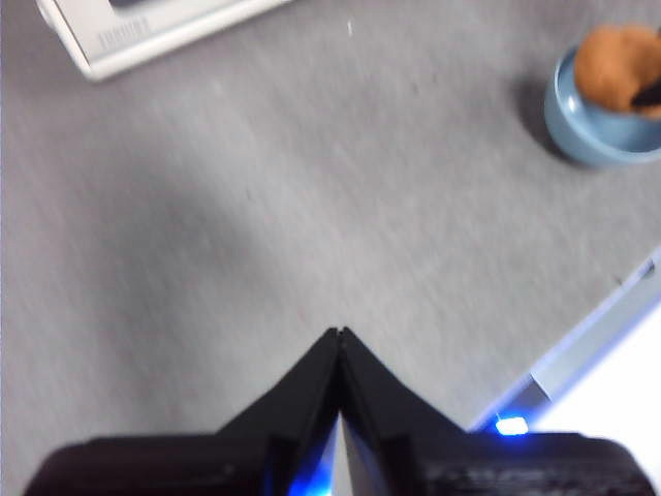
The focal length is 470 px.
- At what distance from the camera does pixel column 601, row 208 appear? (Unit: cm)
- 43.5 cm
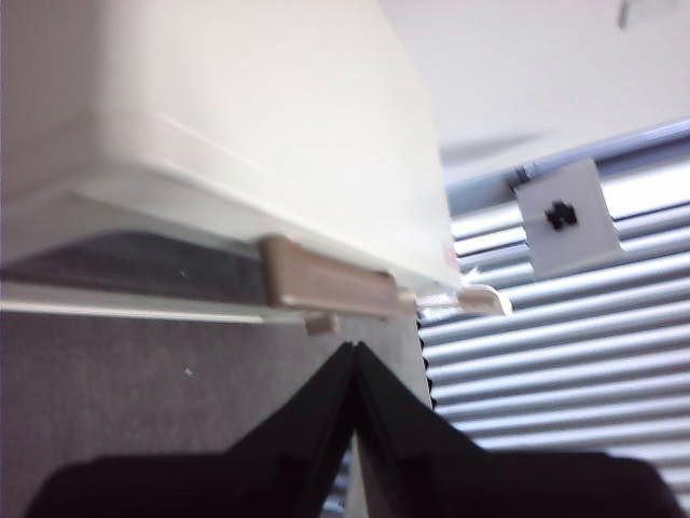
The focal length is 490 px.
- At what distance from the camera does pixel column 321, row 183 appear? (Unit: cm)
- 20.4 cm
